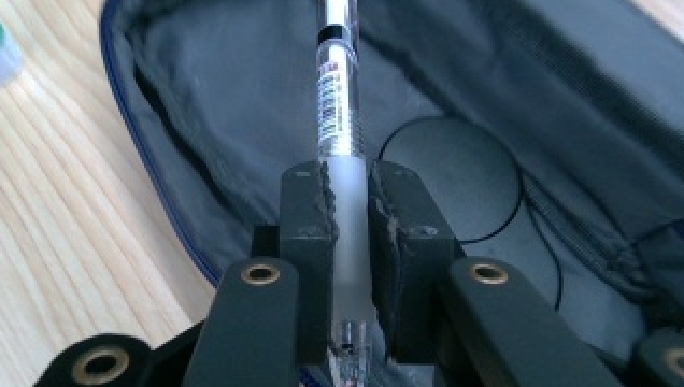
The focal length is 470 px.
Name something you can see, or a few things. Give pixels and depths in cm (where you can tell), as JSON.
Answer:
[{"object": "clear pen", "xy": [334, 82]}, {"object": "open dark grey pencil case", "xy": [521, 59], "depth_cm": 16.3}]

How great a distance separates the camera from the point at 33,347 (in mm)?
141

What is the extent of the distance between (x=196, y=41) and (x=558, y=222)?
14.8cm

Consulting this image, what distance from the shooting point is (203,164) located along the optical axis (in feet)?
0.50

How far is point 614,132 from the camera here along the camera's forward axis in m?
0.15

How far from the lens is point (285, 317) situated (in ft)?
0.21

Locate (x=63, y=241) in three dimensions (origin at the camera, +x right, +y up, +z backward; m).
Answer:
(-0.097, -0.017, -0.155)

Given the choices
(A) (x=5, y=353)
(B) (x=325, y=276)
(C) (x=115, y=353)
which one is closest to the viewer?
(C) (x=115, y=353)

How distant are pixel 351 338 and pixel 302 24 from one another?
145mm

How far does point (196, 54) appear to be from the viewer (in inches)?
6.80

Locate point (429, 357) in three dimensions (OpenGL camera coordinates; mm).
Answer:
(15, -28, -81)

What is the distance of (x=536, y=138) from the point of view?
0.553 ft

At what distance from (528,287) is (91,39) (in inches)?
7.82

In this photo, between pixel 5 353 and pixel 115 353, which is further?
pixel 5 353

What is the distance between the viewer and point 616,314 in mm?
157

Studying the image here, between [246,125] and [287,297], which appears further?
[246,125]

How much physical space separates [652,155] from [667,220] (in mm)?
20

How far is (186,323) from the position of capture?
0.489 ft
